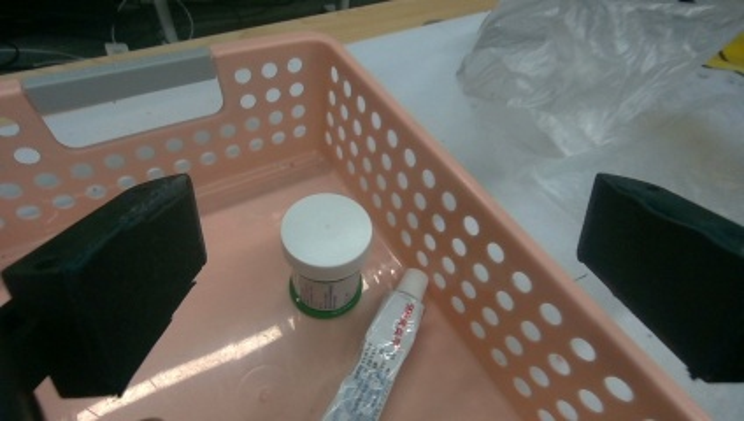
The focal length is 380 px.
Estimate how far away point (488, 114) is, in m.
0.32
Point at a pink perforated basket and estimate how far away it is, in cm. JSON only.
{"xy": [439, 218], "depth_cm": 17.8}
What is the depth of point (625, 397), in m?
0.12
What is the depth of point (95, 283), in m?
0.05
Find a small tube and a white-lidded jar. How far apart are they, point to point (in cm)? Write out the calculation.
Small tube: pixel (386, 342), depth ~ 17.6 cm
White-lidded jar: pixel (325, 237), depth ~ 16.4 cm
Offset across the image ~ 5.6 cm
Depth offset = 17.6 - 16.4 = 1.2 cm
Distance = sqrt(offset across the image**2 + depth offset**2) = sqrt(5.6**2 + 1.2**2) = 5.7 cm
